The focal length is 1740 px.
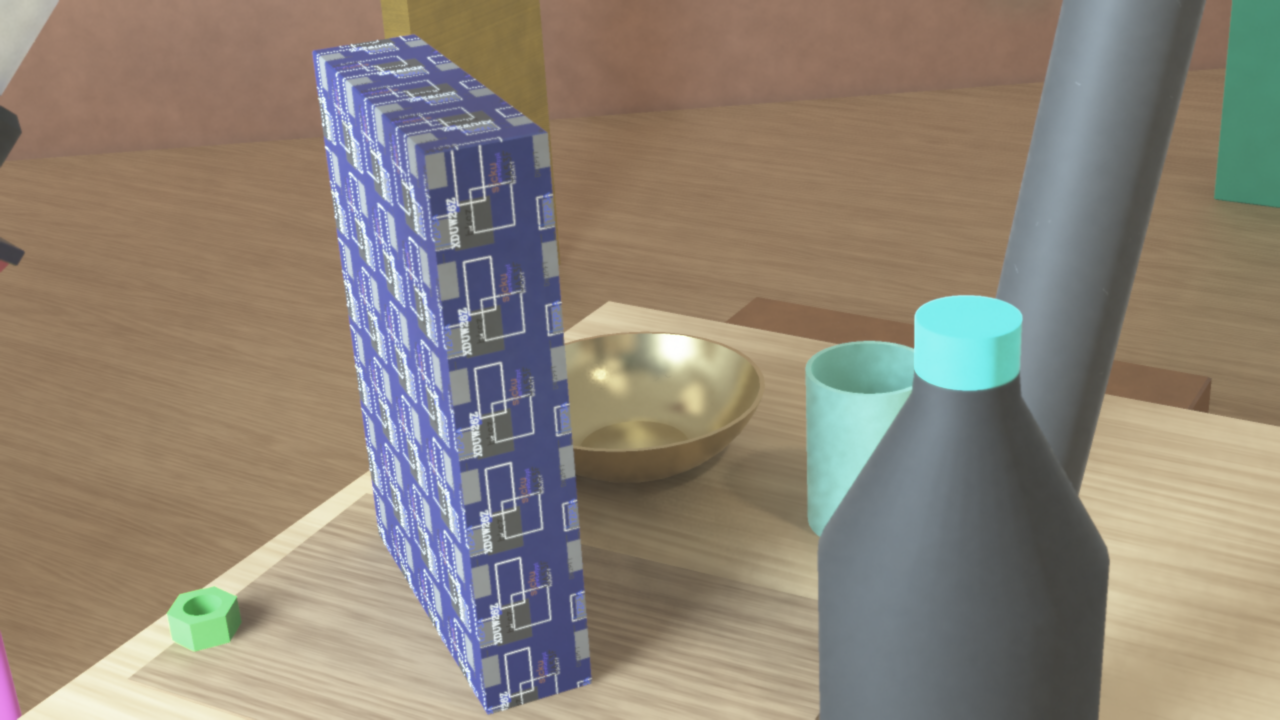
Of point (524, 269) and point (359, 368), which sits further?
point (359, 368)

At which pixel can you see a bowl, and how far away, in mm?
[655, 403], 1131 mm

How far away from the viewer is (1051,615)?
498mm

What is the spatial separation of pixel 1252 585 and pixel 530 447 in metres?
0.400

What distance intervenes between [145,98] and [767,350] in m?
3.391

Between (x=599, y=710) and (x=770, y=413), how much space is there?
1.073 ft

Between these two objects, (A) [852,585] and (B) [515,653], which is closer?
(A) [852,585]

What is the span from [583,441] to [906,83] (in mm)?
3475

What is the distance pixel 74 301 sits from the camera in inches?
136.56

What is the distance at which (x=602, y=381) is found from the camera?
1.138 metres

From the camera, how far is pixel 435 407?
0.810 m

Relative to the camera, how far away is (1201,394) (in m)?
2.303

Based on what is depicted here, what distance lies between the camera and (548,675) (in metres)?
0.857

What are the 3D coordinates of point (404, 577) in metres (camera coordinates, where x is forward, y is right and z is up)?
(0.970, -0.131, -0.121)

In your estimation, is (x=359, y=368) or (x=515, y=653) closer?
(x=515, y=653)

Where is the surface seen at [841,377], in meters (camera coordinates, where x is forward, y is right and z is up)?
(0.998, 0.115, -0.010)

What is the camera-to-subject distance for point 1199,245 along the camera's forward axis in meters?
3.414

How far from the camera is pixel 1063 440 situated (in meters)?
0.708
